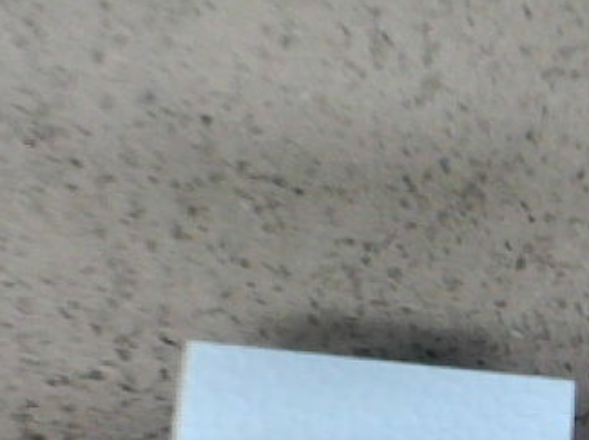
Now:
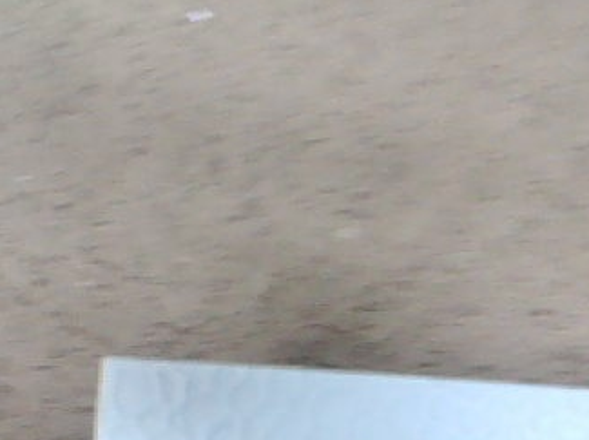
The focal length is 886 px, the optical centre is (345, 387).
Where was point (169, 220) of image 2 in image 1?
[342, 109]
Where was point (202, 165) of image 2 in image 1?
[373, 38]
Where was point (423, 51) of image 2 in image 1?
out of view
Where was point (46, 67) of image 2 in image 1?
out of view
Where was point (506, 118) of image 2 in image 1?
out of view
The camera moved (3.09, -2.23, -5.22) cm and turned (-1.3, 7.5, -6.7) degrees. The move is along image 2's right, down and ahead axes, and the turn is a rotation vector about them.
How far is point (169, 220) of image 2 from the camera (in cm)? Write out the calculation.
Same point in image 1: (342, 109)
Lens distortion: small
Corrected for the turn = (342, 109) rotated by (1.3, -7.5, 6.7) degrees = (259, 80)
Disparity in y = 80 - 220 = -140 px
Pixels from centre = 80 - 387 = -307 px
Depth = (focal length * move down - pixels from centre * move ahead) / disparity = (886 * (-2.23) - (-307) * (-5.22)) / (-140) = (-1975.78 - 1602.54) / (-140) = -3578.32 / (-140) = 25.6 cm
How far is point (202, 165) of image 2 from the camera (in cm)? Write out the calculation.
Same point in image 1: (373, 38)
Lens distortion: small
Corrected for the turn = (373, 38) rotated by (1.3, -7.5, 6.7) degrees = (299, 13)
Disparity in y = 13 - 165 = -152 px
Pixels from centre = 13 - 387 = -374 px
Depth = (focal length * move down - pixels from centre * move ahead) / disparity = (886 * (-2.23) - (-374) * (-5.22)) / (-152) = (-1975.78 - 1952.28) / (-152) = -3928.06 / (-152) = 25.8 cm
